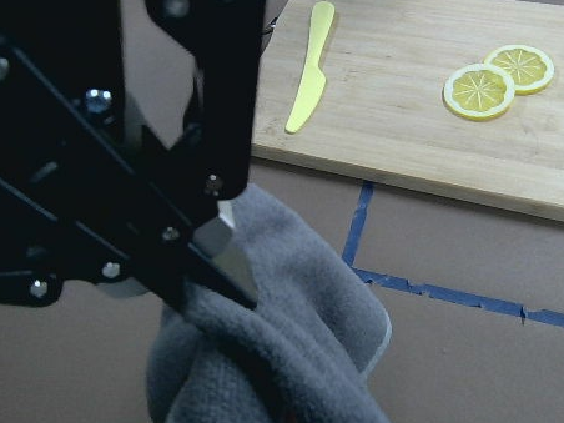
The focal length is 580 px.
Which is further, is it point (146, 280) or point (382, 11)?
point (382, 11)

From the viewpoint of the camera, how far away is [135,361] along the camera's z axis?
0.402m

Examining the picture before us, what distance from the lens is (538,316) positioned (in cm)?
38.1

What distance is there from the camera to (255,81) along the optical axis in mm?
145

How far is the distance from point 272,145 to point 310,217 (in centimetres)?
7.5

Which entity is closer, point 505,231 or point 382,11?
point 505,231

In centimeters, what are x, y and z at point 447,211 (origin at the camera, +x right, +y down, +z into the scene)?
(12.7, 0.0, 43.9)

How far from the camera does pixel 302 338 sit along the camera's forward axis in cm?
20.4

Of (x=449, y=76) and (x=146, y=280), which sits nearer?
(x=146, y=280)

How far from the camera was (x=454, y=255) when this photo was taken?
0.417m

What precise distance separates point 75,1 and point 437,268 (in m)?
0.341

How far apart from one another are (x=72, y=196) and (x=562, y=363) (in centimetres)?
32.9

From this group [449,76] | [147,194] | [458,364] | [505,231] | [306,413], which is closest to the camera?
[147,194]

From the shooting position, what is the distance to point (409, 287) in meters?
0.407

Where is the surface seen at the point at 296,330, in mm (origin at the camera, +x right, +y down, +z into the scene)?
(5, 42, 206)

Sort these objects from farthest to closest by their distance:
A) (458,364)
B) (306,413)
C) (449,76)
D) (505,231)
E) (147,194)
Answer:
(449,76), (505,231), (458,364), (306,413), (147,194)

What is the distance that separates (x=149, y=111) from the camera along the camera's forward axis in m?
0.552

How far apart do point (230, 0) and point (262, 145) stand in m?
0.359

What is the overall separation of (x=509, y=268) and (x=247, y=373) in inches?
10.73

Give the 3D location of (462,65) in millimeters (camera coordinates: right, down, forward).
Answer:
(161, -130, 509)

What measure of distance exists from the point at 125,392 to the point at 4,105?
0.303m

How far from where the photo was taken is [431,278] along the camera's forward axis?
40.8cm

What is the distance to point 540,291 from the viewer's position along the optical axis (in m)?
0.391
